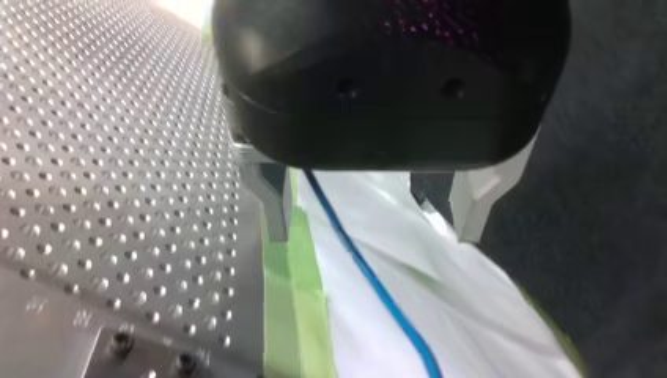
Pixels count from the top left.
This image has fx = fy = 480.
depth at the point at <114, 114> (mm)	391
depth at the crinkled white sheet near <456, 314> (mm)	496
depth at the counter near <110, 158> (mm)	337
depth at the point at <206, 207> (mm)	358
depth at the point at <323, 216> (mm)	469
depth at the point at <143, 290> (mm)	255
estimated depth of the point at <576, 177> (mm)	658
